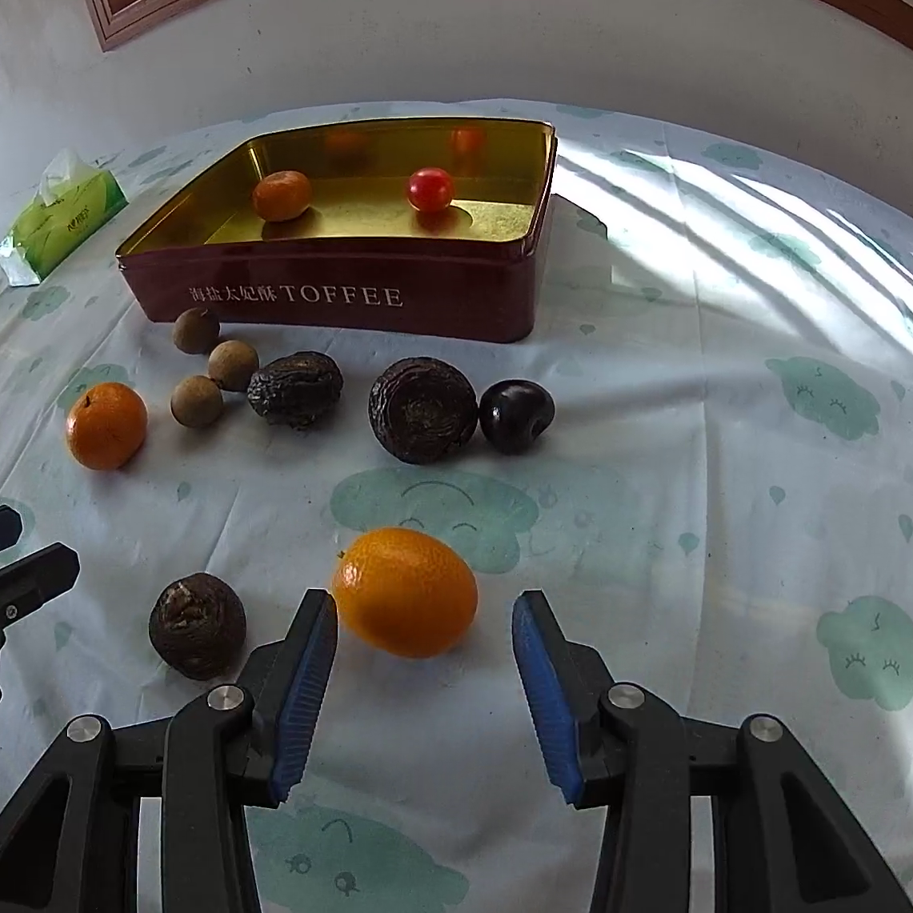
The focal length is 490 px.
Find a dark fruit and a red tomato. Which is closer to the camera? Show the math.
Dark fruit: at (423, 412), depth: about 16.8 cm
Red tomato: at (427, 184), depth: about 26.3 cm
Compare the depths: 16.8 < 26.3
Closer: dark fruit
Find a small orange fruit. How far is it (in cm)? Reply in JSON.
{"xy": [107, 419], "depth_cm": 18.2}
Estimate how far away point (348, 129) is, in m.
0.294
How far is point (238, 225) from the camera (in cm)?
31.3
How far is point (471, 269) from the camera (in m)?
0.183
